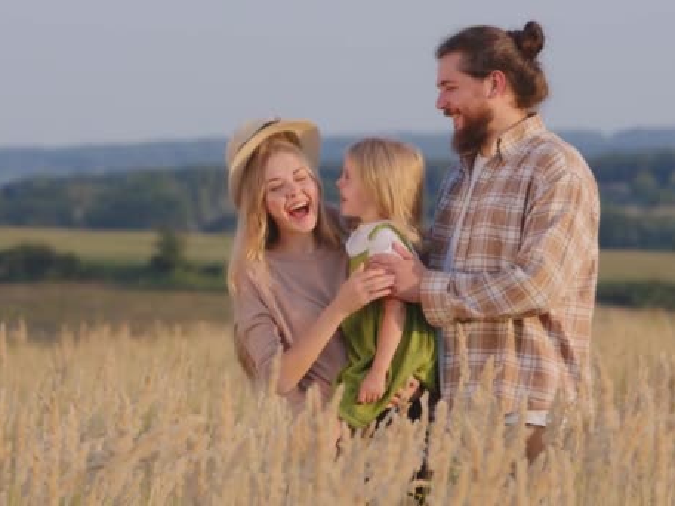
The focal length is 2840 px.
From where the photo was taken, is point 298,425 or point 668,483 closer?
point 298,425

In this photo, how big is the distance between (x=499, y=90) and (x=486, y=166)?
241mm

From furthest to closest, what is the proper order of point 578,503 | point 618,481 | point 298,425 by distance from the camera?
point 578,503 → point 618,481 → point 298,425

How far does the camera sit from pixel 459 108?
27.9 feet

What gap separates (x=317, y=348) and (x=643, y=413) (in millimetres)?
2652

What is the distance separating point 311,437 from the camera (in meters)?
4.68

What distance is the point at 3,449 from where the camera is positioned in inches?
218

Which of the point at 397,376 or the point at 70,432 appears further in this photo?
the point at 397,376

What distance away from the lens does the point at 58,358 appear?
1527cm

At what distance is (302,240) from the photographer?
9.11 meters

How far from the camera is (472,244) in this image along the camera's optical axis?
27.7 feet

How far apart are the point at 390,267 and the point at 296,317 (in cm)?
72

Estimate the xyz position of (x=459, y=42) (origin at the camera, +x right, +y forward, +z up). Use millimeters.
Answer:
(365, 8500, 631)

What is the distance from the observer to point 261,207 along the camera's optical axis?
8914mm

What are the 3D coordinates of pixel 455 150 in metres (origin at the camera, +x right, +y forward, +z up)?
(0.36, 8.59, 0.31)

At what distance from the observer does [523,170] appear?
27.4ft

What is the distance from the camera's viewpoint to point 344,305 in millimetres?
8195

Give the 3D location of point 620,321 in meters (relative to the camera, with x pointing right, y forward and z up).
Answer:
(2.98, 29.84, -0.72)

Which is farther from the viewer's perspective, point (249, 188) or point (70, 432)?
point (249, 188)

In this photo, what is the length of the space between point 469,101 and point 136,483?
2497 mm

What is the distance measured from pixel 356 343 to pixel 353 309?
0.58 meters

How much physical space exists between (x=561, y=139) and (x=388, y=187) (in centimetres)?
59

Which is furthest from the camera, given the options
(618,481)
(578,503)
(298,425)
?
(578,503)
